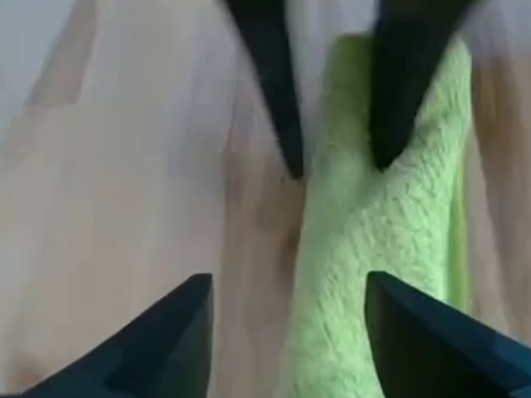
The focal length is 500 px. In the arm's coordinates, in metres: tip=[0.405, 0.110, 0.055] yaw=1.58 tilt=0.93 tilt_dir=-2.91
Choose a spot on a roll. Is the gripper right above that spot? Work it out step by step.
Roll: pixel (353, 345)
Spot straight below the gripper: (320, 349)
Error right in the image ≈ 0.010 m
Error up in the image ≈ 0.001 m
Image right, in the arm's axes = (cos(yaw), sin(yaw)) = (cos(1.58), sin(1.58)) = (-0.009, 1.000)
Image up, in the arm's axes = (-sin(yaw), cos(yaw)) = (-1.000, -0.009)
Move = error right · image right + error up · image up = 0.010 · (-0.009, 1.000) + 0.001 · (-1.000, -0.009) = (-0.001, 0.010) m
Target = tip + move = (0.405, 0.110) + (-0.001, 0.010) = (0.404, 0.120) m
Distance to move = √((-0.001)² + 0.010²) = 0.010 m
Lined up (within 0.02 m)? 0.010 < 0.02, so yes
